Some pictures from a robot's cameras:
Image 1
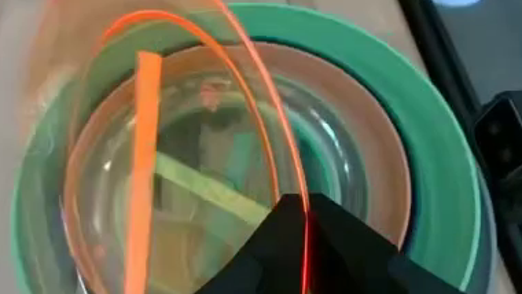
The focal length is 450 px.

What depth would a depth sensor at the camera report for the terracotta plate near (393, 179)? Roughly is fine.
Depth: 25 cm.

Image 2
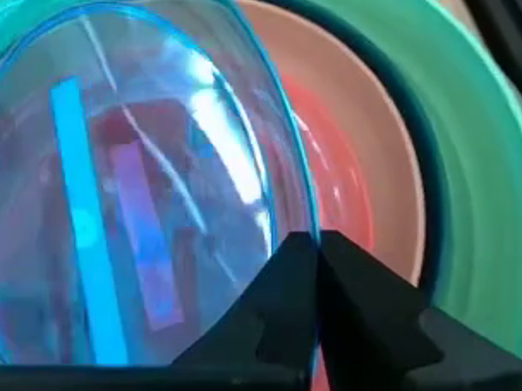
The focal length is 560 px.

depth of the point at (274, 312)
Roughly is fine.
Maybe 7 cm.

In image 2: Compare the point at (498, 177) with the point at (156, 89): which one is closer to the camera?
The point at (156, 89).

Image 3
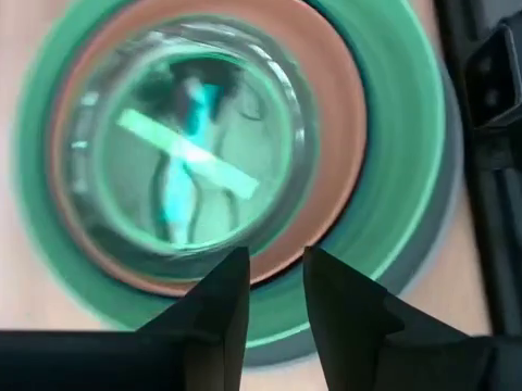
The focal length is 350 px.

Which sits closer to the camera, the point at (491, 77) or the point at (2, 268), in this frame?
It's the point at (491, 77).

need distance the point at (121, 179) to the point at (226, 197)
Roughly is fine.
Roughly 7 cm.

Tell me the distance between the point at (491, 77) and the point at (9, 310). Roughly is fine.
My estimate is 34 cm.

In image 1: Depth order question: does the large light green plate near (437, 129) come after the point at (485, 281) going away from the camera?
Yes

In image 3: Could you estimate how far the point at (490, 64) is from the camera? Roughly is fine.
Depth: 19 cm.

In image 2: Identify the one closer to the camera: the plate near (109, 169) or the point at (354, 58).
The plate near (109, 169) sits closer.

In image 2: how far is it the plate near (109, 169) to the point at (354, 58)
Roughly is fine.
Looks like 10 cm.

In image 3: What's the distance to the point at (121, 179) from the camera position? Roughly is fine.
Roughly 22 cm from the viewpoint.

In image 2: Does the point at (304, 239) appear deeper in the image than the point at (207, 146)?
No

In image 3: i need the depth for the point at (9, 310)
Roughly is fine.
24 cm.

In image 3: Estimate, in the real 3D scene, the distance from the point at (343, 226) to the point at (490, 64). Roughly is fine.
Estimated: 11 cm.

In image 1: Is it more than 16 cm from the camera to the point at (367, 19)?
Yes

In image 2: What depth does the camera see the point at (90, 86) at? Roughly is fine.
Depth: 15 cm.

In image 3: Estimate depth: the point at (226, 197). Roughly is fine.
21 cm or so.

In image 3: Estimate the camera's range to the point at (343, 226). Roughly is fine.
About 18 cm from the camera.

